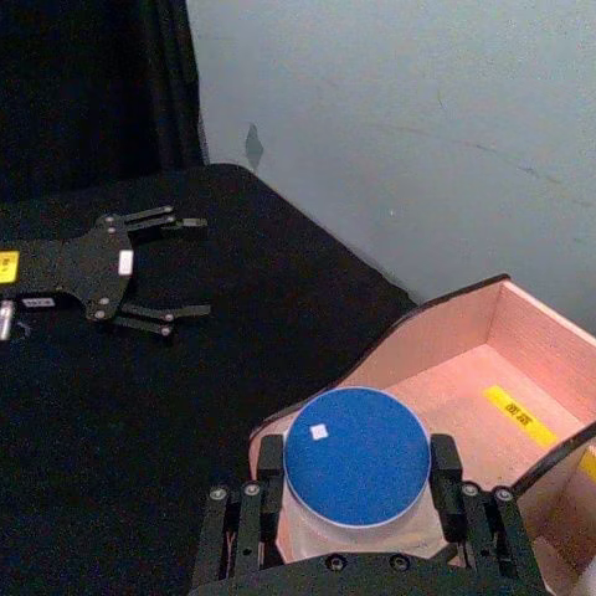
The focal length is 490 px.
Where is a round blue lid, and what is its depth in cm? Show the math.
Pixel: (355, 458)
Edges: (283, 457), (430, 457)
Apparent size = 430 - 283 = 147 px
Actual size: about 4.6 cm
Depth = focal length * actual size / apparent size = 490 * 4.6 / 147 = 15.3 cm
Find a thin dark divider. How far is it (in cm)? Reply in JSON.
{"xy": [590, 430], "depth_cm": 22.9}
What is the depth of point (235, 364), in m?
0.45
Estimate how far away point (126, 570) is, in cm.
29.9
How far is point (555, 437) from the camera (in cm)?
28.5
